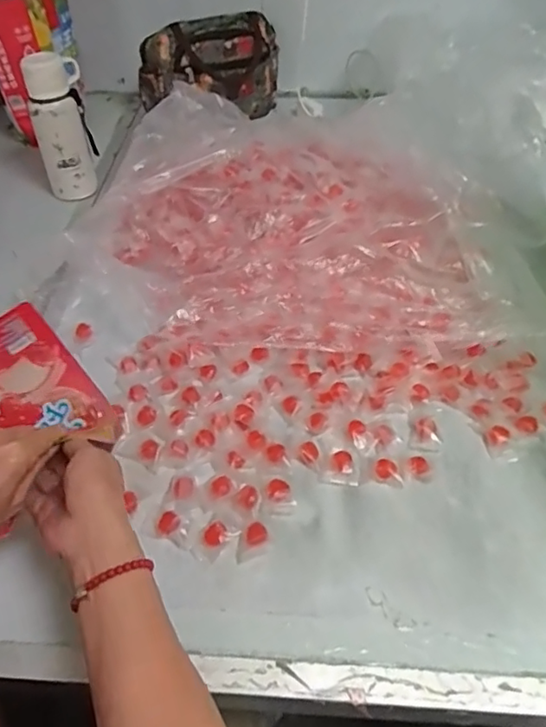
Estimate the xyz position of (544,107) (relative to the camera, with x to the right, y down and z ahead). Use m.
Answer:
(0.534, -0.505, 1.119)

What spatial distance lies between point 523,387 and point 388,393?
156 mm

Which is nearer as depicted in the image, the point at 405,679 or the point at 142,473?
the point at 405,679

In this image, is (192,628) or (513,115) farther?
(513,115)

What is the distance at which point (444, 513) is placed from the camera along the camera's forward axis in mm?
578

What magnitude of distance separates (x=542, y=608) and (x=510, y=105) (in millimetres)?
829

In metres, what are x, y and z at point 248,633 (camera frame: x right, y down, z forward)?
(-0.021, 0.220, 0.497)

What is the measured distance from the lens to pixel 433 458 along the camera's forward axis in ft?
1.996

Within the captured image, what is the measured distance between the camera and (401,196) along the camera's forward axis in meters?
0.821

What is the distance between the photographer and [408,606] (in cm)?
52.0

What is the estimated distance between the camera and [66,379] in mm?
559

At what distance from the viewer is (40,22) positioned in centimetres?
91.3

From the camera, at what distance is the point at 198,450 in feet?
2.004

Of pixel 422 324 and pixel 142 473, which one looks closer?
pixel 142 473

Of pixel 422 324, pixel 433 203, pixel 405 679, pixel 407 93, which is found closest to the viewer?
pixel 405 679

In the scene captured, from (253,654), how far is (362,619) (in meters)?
0.095

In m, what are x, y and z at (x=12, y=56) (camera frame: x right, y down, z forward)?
(-0.459, -0.542, 0.947)

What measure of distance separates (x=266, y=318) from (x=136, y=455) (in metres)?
0.218

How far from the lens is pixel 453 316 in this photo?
0.681 meters

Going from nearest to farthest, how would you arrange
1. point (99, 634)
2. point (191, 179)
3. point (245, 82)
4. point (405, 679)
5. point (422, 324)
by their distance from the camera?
1. point (99, 634)
2. point (405, 679)
3. point (422, 324)
4. point (191, 179)
5. point (245, 82)

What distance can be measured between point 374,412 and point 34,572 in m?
0.373

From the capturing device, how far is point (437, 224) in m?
0.737

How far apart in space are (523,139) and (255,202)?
0.529m
